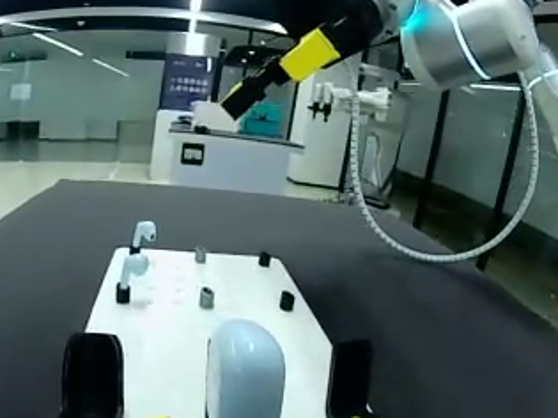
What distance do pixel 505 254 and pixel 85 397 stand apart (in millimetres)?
3009

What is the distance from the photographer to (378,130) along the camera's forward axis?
127.27 inches

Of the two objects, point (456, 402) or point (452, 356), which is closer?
point (456, 402)

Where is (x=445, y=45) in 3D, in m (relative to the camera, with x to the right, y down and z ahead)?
(0.195, -0.206, 0.388)

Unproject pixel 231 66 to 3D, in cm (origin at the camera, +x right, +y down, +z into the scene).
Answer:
(-61.6, -192.9, 472.1)

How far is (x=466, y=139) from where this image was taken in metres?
3.09

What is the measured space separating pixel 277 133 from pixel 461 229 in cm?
177.7

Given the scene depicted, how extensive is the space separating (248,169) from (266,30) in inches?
128.06

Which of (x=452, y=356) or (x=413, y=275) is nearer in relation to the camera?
(x=452, y=356)

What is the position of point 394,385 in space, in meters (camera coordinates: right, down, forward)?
(0.073, 0.107, 0.206)

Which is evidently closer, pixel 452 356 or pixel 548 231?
pixel 452 356

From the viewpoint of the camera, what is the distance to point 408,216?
372.9 centimetres

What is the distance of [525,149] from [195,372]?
3023mm

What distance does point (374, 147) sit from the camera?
3.31m

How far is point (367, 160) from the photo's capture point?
11.566ft

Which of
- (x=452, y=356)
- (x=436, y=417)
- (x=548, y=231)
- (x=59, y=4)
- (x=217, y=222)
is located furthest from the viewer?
(x=59, y=4)

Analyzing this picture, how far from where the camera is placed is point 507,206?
100.19 inches

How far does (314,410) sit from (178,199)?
18.47 inches

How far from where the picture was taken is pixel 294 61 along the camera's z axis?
255 millimetres

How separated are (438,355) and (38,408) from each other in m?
0.27

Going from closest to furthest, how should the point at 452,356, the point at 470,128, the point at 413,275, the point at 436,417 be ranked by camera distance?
the point at 436,417 → the point at 452,356 → the point at 413,275 → the point at 470,128

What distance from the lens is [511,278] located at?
239.9cm

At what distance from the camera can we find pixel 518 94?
2.53 metres
